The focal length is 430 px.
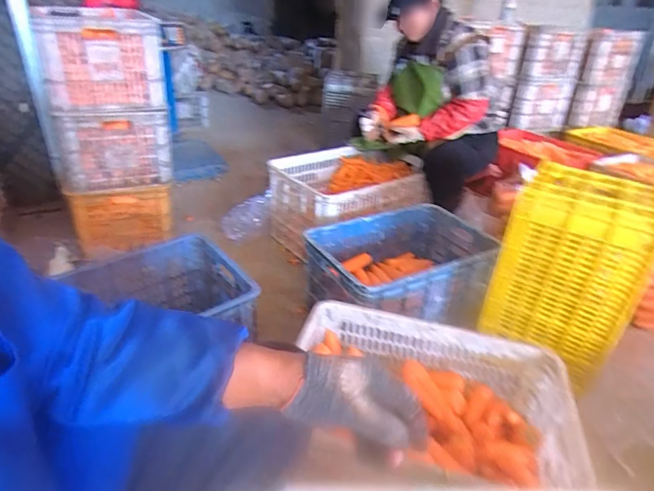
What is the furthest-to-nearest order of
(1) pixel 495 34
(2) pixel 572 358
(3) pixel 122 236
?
(1) pixel 495 34 > (3) pixel 122 236 > (2) pixel 572 358

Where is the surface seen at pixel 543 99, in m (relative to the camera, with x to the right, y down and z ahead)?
(1.251, -0.844, 2.485)

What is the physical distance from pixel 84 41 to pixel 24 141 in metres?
0.782

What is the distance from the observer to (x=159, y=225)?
1.658m

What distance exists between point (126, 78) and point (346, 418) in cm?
140.8

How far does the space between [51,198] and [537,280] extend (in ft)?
6.491

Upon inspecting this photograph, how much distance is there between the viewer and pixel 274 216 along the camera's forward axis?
1.767 m

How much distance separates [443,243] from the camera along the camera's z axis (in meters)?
1.519

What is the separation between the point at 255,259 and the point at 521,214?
1.016m

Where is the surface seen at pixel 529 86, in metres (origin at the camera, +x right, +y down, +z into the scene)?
(1.143, -0.899, 2.430)

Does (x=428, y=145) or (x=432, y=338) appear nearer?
(x=432, y=338)

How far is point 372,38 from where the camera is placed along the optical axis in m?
2.177

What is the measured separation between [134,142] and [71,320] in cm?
125.1

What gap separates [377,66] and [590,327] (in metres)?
1.771

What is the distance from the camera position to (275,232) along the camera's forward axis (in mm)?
1785

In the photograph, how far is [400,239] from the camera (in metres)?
1.586

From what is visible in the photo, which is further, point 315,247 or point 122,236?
point 122,236

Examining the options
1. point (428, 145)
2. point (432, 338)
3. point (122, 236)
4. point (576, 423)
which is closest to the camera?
point (576, 423)

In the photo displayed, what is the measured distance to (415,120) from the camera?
1.730 meters

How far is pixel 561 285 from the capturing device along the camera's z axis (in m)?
1.055

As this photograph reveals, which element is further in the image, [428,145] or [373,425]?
[428,145]

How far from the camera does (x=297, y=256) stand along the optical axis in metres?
1.684

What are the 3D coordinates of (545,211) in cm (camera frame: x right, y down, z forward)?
(50.6, -7.8, 99.6)
